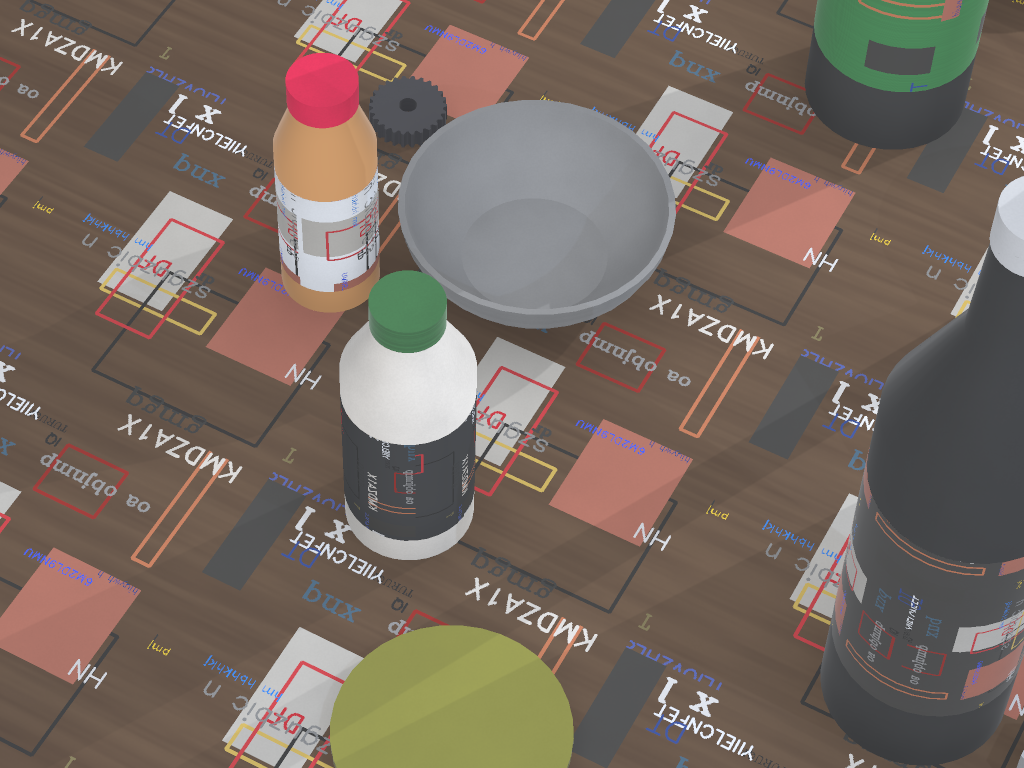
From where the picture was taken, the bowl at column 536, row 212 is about 1279 mm away.
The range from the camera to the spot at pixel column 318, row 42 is 1342 mm.
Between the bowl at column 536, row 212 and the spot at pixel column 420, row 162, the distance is 62 mm.
